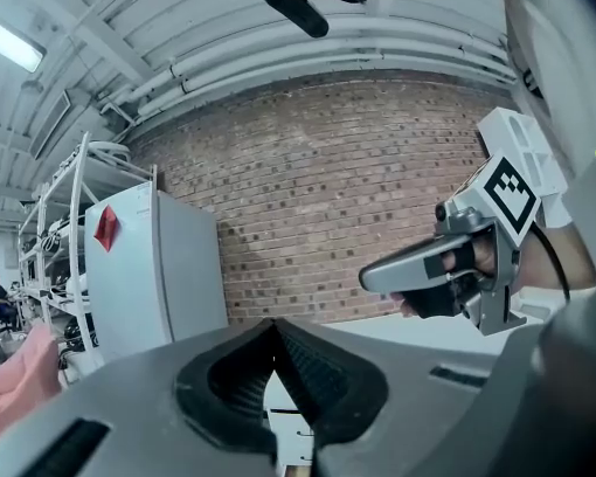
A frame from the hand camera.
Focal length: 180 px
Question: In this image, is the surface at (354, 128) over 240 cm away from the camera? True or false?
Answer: False

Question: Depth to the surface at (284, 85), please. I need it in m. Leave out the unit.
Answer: 1.112

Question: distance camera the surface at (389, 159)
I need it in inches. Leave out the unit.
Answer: 41.3

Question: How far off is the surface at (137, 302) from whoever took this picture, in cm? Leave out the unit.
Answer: 45.9

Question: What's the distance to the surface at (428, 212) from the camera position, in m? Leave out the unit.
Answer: 1.026

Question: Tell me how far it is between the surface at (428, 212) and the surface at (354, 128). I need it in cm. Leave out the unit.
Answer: 72.6

